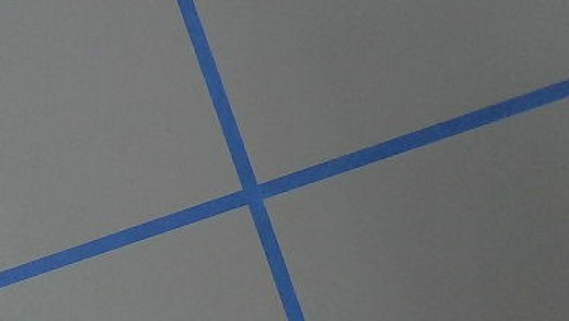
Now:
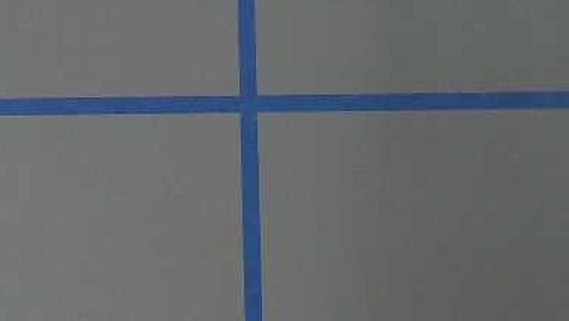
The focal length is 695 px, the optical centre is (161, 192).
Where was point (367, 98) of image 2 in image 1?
[354, 156]
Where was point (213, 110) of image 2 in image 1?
[223, 209]
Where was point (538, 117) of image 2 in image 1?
[518, 121]
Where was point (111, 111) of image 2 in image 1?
[139, 238]
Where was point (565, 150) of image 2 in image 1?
[554, 143]
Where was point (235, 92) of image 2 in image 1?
[238, 188]
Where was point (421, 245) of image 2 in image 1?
[446, 270]
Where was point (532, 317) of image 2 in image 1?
out of view
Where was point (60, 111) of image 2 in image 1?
[98, 251]
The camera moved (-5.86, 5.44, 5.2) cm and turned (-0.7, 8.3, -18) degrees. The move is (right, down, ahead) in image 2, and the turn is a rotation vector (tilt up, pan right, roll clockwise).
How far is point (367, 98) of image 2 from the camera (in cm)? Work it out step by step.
In image 1: (354, 156)
Lens distortion: small
Without the rotation = (354, 156) rotated by (0.7, -8.3, 18) degrees = (254, 193)
Parallax in x = 254 - 367 = -113 px
Pixels from centre = 254 - 161 = 93 px
Depth = (focal length * move right - pixels from centre * move ahead) / parallax = (695 * (-5.86) - 93 * 5.2) / (-113) = (-4072.7 - 483.6) / (-113) = -4556.3 / (-113) = 40.3 cm
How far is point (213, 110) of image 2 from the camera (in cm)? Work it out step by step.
In image 1: (223, 209)
Lens distortion: small
Without the rotation = (223, 209) rotated by (0.7, -8.3, 18) degrees = (117, 203)
Parallax in x = 117 - 213 = -96 px
Pixels from centre = 117 - 161 = -44 px
Depth = (focal length * move right - pixels from centre * move ahead) / parallax = (695 * (-5.86) - (-44) * 5.2) / (-96) = (-4072.7 - (-228.8)) / (-96) = -3843.9 / (-96) = 40.0 cm
